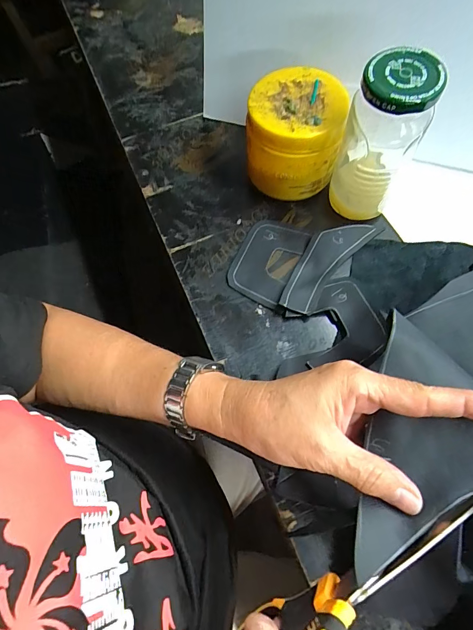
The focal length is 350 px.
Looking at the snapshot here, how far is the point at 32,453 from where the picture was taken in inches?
7.20

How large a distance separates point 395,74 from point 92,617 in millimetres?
382

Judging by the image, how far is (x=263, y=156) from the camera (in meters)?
0.337

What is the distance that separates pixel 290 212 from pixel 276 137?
3.45 inches

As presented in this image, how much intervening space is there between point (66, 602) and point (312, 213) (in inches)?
14.25

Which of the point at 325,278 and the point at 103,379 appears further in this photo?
the point at 325,278

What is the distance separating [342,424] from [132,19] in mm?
625

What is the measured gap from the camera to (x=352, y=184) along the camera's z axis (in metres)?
0.318

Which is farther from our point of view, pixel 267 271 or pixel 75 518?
pixel 267 271

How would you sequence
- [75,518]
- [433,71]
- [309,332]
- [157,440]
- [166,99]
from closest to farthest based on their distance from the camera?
[75,518] → [433,71] → [309,332] → [157,440] → [166,99]

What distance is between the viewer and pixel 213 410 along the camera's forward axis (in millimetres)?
232

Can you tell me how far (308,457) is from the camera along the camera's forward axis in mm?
201

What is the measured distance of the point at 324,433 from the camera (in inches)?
7.91

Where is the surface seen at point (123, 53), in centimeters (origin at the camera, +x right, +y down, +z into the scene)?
(-16.3, -37.6, 50.8)

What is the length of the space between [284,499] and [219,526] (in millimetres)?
91

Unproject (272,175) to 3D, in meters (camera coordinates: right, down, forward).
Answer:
(0.036, -0.138, 0.350)

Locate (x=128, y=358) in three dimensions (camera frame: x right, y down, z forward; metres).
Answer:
(-0.084, 0.034, 0.274)

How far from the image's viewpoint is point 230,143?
420 millimetres

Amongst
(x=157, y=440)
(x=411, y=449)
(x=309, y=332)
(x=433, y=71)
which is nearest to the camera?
(x=411, y=449)

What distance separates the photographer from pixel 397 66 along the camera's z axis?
0.253 m

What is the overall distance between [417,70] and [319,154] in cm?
9.2

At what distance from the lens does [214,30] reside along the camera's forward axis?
1.047 ft

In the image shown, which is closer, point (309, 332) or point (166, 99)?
point (309, 332)
